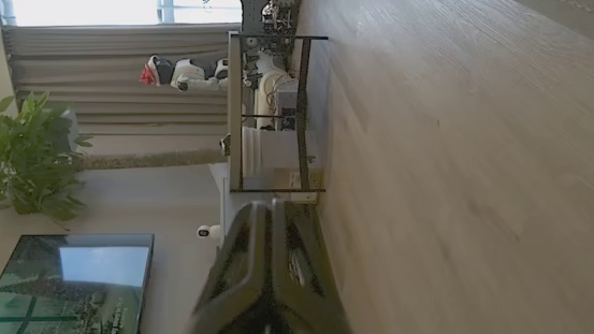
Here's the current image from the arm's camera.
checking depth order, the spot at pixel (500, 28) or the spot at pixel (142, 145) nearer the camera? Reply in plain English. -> Looks like the spot at pixel (500, 28).
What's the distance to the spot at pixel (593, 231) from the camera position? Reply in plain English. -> Roughly 2.4 feet from the viewpoint.
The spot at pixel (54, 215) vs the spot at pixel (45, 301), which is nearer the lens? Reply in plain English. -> The spot at pixel (45, 301), by the look of it.
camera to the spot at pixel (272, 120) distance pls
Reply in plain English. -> 9.6 feet.
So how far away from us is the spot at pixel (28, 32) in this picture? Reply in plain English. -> 12.0 feet.
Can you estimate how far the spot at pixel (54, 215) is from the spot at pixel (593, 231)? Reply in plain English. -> I get 9.9 feet.
